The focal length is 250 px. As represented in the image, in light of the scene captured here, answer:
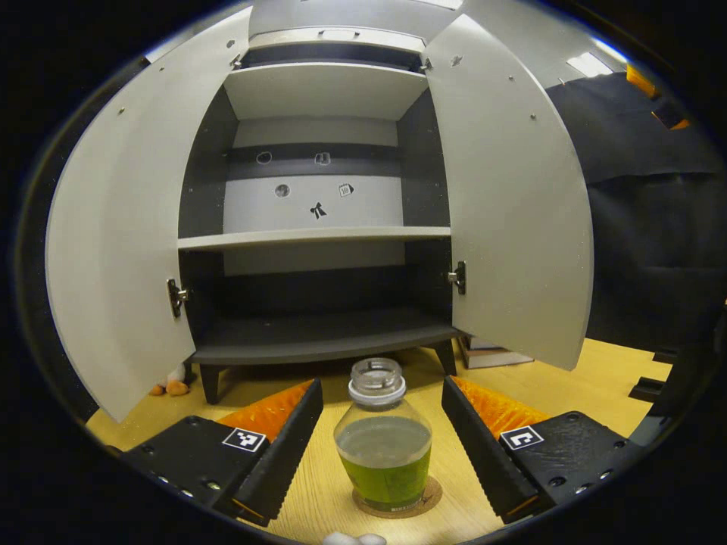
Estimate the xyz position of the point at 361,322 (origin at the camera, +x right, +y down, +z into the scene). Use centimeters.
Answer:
(-0.5, 11.8, 49.7)

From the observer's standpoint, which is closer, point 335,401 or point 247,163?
point 335,401

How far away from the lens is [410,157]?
1.756ft

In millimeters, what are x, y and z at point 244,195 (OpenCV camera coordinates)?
(-298, -215, 531)

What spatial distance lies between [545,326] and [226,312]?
64.5cm

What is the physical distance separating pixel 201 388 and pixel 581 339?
0.646m

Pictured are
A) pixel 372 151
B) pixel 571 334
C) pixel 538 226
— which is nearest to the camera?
pixel 571 334

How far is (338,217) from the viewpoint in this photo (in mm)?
593

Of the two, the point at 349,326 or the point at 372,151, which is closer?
the point at 349,326

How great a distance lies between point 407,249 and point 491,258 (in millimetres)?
306

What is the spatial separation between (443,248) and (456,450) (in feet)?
1.250

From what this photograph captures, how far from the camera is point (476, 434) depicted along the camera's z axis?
0.255 feet

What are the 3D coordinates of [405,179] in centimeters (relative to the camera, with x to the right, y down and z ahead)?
(10.3, -27.4, 58.3)

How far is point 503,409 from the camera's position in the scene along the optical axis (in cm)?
8.8

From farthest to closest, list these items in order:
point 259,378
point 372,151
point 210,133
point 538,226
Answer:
1. point 372,151
2. point 259,378
3. point 210,133
4. point 538,226

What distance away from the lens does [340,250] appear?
598mm

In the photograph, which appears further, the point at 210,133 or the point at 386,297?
the point at 386,297

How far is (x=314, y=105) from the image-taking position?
0.486 meters

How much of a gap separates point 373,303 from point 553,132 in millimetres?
575

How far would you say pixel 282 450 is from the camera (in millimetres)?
72

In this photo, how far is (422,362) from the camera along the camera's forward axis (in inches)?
19.71

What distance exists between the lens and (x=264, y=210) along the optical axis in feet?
1.799

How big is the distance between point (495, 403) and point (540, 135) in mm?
297
